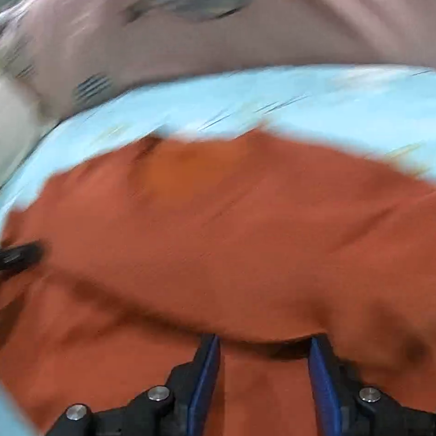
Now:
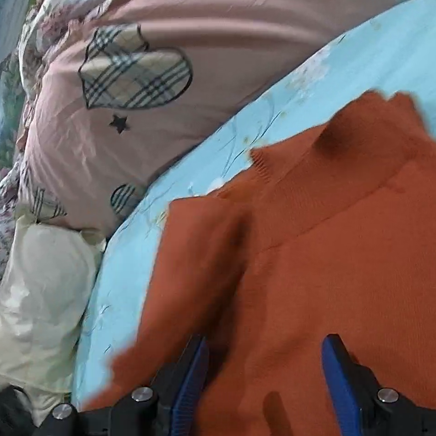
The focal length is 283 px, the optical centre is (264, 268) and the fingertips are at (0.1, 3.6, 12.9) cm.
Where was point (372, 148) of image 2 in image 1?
[404, 225]
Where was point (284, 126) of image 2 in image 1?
[301, 116]
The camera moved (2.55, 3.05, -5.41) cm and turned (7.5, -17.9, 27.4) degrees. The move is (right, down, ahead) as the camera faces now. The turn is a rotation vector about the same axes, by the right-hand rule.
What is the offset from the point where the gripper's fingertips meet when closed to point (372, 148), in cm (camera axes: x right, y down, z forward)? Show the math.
Same point in image 1: (404, 225)
Lens distortion: large, but it has little effect on this depth
With the camera's turn undone = (404, 225) rotated by (-7.5, 17.9, -27.4) degrees = (491, 162)
Disparity in x = 491 - 372 = 119 px
Pixels from centre = 491 - 264 = 227 px
Depth = (focal length * move right - pixels from centre * move ahead) / disparity = (283 * 2.55 - 227 * (-5.41)) / 119 = (721.65 - (-1228.07)) / 119 = 1949.72 / 119 = 16.4 cm
Right of the camera ~ 7.1 cm
Down from the camera ~ -7.9 cm
From the fingertips = (right, down, depth) - fingertips = (7.1, -7.9, 16.4) - (0.1, 3.6, 12.9) = (7.0, -11.5, 3.5) cm
Between the fingers? no
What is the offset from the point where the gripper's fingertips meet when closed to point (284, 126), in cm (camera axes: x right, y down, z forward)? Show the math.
Same point in image 1: (301, 116)
Lens distortion: too large to triangulate
Depth ~ 30.2 cm
Right of the camera ~ 2.4 cm
Down from the camera ~ -16.7 cm
From the fingertips = (right, down, depth) - fingertips = (2.4, -16.7, 30.2) - (0.1, 3.6, 12.9) = (2.3, -20.3, 17.3) cm
Between the fingers? no
